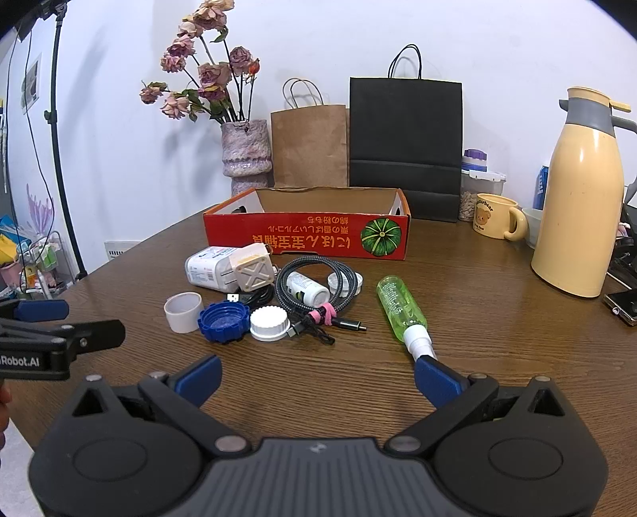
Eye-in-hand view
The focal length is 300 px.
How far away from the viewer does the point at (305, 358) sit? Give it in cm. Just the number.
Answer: 26.0
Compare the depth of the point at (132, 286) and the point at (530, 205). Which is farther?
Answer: point at (530, 205)
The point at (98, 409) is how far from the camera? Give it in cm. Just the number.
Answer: 6.6
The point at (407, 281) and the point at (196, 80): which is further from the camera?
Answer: point at (196, 80)
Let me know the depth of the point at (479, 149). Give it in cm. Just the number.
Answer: 61.9
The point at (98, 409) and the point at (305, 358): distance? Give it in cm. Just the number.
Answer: 20.3
